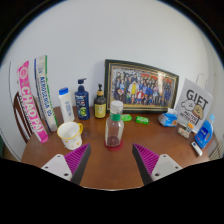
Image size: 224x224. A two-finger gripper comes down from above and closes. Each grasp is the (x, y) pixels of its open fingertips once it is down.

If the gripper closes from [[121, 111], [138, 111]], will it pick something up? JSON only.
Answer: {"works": false, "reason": "finger_hits_object"}

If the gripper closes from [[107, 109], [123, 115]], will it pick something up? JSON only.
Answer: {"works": true}

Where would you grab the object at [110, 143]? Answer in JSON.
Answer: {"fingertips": [[104, 110], [127, 114]]}

